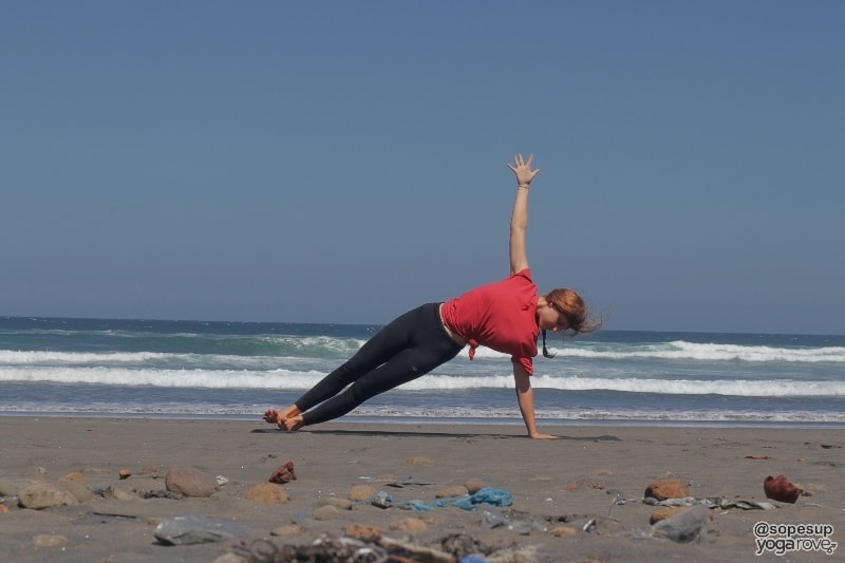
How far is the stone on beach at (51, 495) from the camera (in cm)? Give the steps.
Opposite edges: (18, 504), (74, 496)
Physical size ≈ 21.4 cm
Apparent size = √((74 − 18)² + (504 − 496)²) = 57 px
Focal length ≈ 940 px
Distance from the camera = focal length × physical size ÷ apparent size = 940 × 21.4 ÷ 57 = 352.9 cm
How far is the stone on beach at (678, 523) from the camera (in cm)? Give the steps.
Opposite edges: (652, 535), (709, 518)
Physical size ≈ 20.1 cm
Apparent size = √((709 − 652)² + (535 − 518)²) = 59 px
Distance from the camera = focal length × physical size ÷ apparent size = 940 × 20.1 ÷ 59 = 320.2 cm
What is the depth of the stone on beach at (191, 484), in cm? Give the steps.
Opposite edges: (165, 478), (218, 486)
Physical size ≈ 22.6 cm
Apparent size = √((218 − 165)² + (486 − 478)²) = 54 px
Distance from the camera = focal length × physical size ÷ apparent size = 940 × 22.6 ÷ 54 = 393.4 cm
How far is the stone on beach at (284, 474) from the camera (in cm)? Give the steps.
Opposite edges: (268, 478), (296, 478)
Physical size ≈ 13.5 cm
Apparent size = 296 − 268 = 28 px
Distance from the camera = focal length × physical size ÷ apparent size = 940 × 13.5 ÷ 28 = 453.2 cm
